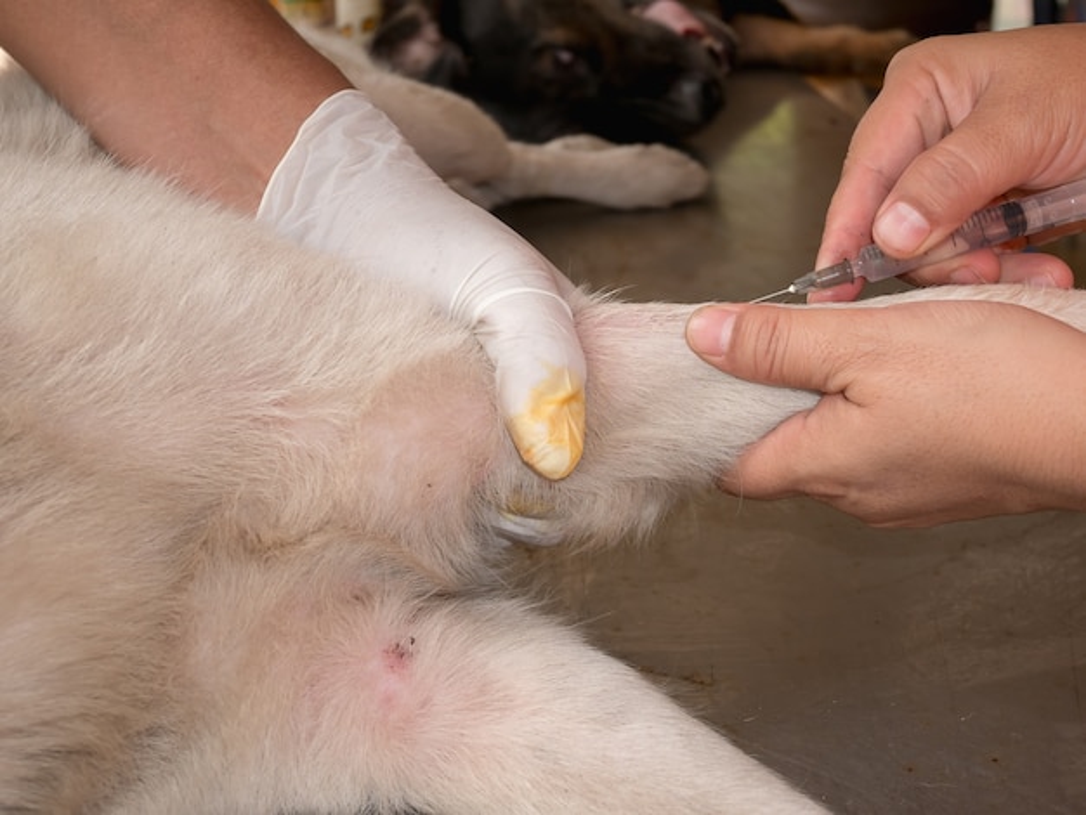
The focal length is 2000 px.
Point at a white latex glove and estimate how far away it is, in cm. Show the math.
Location: (438, 260)
Edge pixels: (302, 125), (583, 427)
Apparent size = sqrt((583 - 302)^2 + (427 - 125)^2) = 413 px
Actual size: about 15.0 cm
Depth = focal length * actual size / apparent size = 2000 * 15.0 / 413 = 72.6 cm
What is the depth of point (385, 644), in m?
0.674
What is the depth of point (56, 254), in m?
0.673
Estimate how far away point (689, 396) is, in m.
0.721
